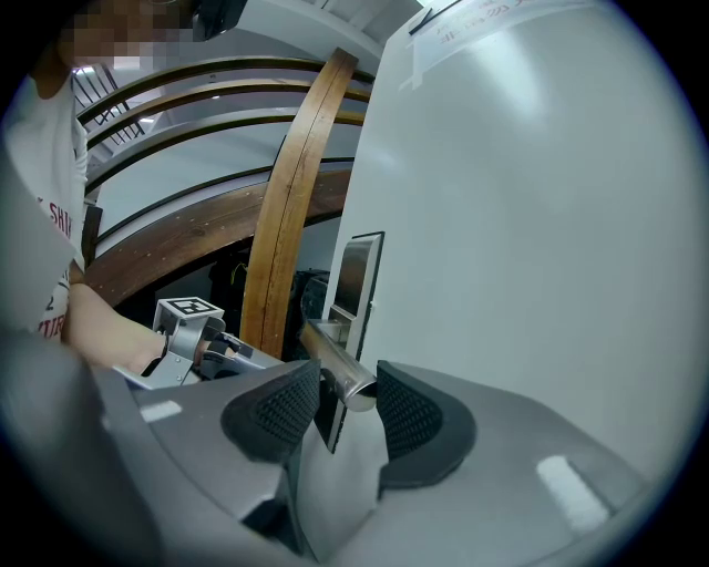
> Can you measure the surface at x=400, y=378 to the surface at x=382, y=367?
~0.016 metres
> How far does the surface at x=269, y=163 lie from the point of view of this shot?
~1.623 metres
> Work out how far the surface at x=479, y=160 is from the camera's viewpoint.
~0.099 metres
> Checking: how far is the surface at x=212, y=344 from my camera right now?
~0.149 metres
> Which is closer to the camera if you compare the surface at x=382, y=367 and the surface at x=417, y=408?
the surface at x=417, y=408
